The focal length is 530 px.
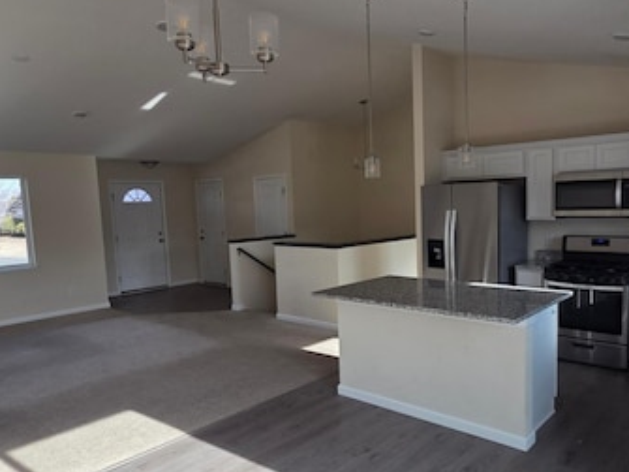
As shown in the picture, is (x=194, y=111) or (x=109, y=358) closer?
(x=109, y=358)

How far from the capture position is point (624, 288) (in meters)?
4.30

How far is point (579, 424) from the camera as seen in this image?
3423 mm

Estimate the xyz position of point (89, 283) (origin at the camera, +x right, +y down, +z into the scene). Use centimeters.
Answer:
(-339, 75, 859)

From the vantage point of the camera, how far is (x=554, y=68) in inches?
212

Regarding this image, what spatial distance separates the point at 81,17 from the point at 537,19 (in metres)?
3.88

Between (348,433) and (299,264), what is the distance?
3.63 meters

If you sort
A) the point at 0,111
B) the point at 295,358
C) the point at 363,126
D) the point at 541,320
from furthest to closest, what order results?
the point at 363,126, the point at 0,111, the point at 295,358, the point at 541,320

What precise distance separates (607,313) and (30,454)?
453 cm

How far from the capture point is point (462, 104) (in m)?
6.11

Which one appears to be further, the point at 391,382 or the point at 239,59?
the point at 239,59

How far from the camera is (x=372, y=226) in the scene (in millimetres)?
9363

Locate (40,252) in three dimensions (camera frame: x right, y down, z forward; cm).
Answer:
(-384, 27, 808)

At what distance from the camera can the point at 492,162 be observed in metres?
5.55

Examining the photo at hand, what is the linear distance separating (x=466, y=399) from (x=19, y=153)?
6997 millimetres

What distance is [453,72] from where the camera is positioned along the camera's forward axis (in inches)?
240

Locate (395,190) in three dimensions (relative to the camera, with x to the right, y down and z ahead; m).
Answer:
(1.40, -0.74, 8.87)

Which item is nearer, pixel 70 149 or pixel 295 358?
pixel 295 358

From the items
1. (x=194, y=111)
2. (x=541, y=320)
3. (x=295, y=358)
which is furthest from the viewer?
(x=194, y=111)

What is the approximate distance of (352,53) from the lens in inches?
256

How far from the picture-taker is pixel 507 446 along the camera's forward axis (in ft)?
10.4

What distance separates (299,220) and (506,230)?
4.16 meters

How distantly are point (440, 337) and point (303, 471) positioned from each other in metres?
1.24
